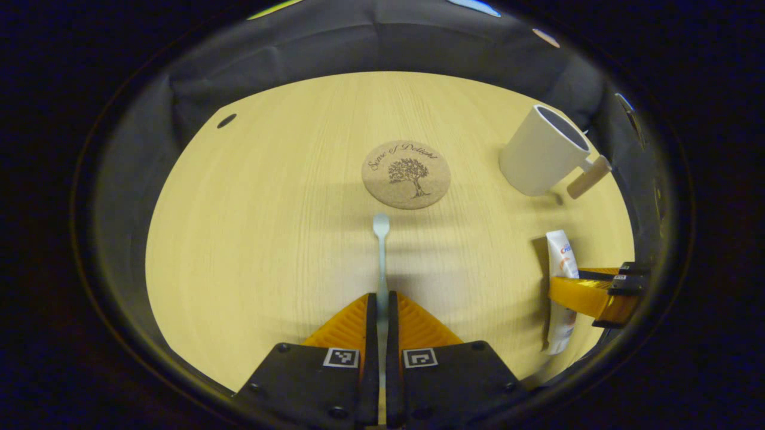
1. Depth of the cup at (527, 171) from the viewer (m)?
0.160 metres
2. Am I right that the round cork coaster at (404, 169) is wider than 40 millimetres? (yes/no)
yes
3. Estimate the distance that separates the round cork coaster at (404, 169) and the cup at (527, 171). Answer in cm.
14.0 centimetres
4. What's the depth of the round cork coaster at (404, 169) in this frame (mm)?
194 millimetres
